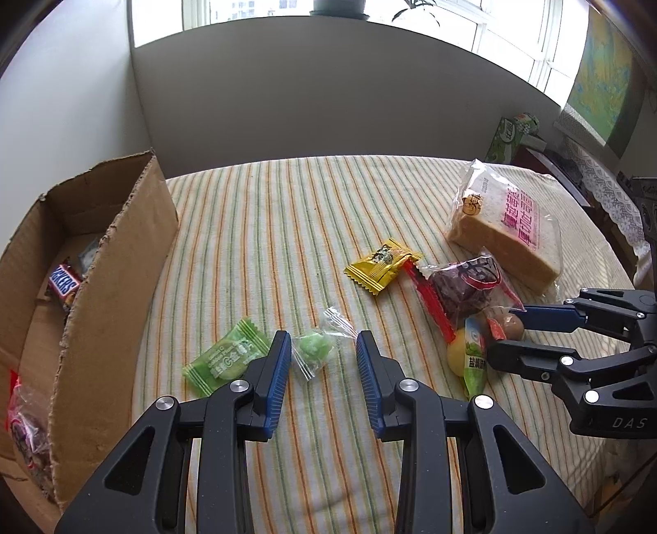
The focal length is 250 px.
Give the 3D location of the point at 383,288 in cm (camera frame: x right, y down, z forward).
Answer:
(3.6, 1.0, 14.9)

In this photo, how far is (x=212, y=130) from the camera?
1.669 feet

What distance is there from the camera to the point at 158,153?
504mm

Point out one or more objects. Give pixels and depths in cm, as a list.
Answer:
- green carton (509, 136): 59.5 cm
- cardboard box (115, 263): 8.9 cm
- flat green candy packet (226, 360): 11.3 cm

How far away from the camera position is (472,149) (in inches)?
27.50

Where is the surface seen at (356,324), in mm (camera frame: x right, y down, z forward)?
(18, 28, 134)

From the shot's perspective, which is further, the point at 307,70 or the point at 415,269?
the point at 307,70

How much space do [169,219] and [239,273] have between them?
68 millimetres

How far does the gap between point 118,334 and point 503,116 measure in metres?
1.055

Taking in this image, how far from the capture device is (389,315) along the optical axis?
13.9cm

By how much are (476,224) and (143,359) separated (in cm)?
23.1

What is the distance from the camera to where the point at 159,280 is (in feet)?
0.464

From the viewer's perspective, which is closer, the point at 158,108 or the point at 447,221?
the point at 447,221

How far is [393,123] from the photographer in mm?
596

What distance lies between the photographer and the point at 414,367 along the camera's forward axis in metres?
0.121

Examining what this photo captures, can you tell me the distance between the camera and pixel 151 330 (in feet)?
0.397

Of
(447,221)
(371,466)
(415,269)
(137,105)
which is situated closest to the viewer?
(371,466)
